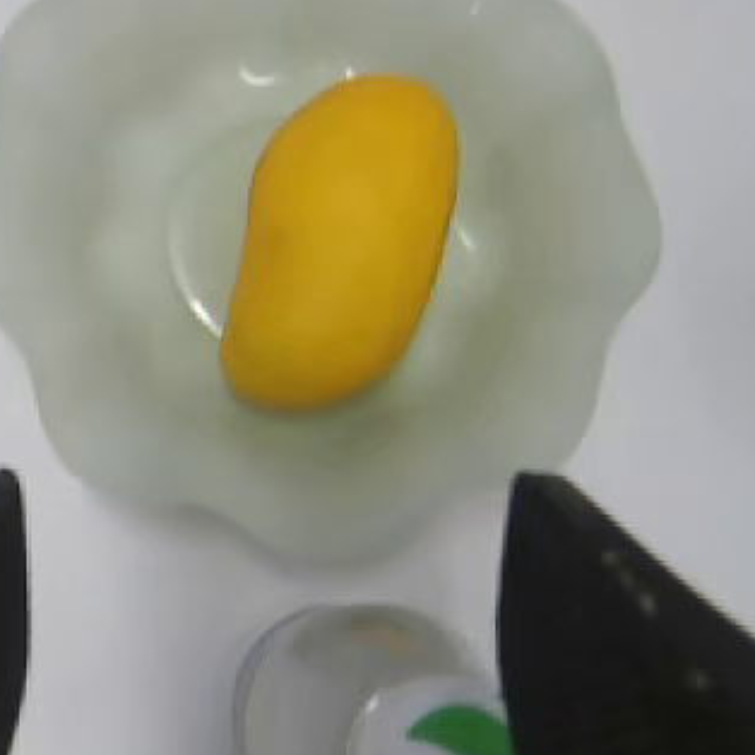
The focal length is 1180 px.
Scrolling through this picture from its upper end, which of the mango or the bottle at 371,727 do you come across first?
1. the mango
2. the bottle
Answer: 1.
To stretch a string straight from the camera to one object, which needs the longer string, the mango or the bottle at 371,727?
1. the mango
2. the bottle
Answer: 1.
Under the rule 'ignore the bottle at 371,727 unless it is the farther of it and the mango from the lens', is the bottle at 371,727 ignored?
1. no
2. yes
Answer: 2.
